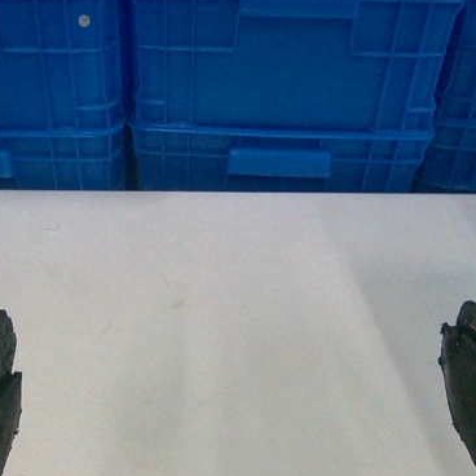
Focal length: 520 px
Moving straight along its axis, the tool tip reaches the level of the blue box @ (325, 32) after 42.7 cm.
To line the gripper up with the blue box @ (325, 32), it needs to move 11.9 cm right.
